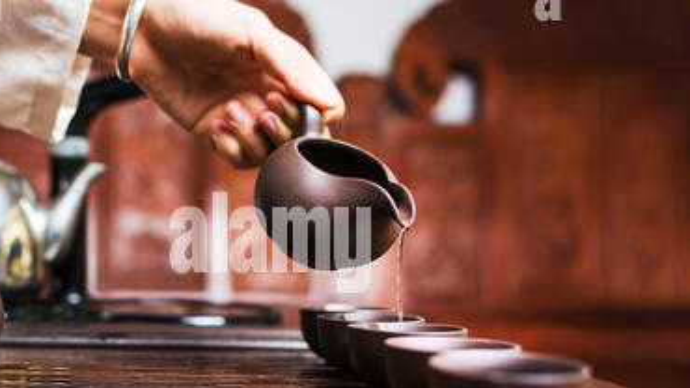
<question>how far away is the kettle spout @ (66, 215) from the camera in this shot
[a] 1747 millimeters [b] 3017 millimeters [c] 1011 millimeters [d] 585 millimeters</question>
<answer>c</answer>
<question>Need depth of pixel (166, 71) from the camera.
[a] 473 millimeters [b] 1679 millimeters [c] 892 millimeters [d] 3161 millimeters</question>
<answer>c</answer>
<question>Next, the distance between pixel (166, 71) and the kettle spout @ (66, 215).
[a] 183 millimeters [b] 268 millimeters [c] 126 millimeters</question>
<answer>a</answer>
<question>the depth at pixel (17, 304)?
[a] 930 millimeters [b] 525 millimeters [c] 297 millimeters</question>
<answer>a</answer>
